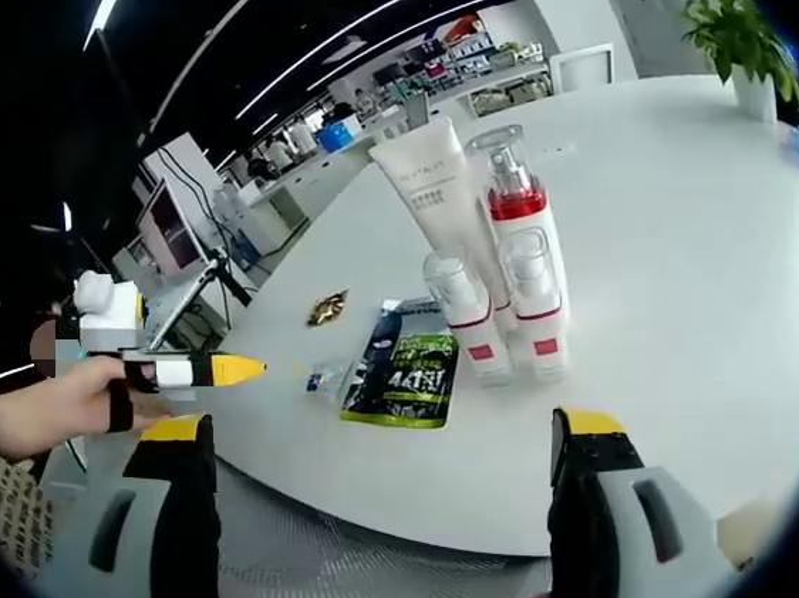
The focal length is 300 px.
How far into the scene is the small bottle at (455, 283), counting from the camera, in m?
0.162 m
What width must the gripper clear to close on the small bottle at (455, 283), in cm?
2.8 cm
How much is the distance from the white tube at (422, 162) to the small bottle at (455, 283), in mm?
81 mm
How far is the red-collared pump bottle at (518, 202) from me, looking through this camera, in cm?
16.1 cm
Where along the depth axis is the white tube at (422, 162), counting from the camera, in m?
0.180 m
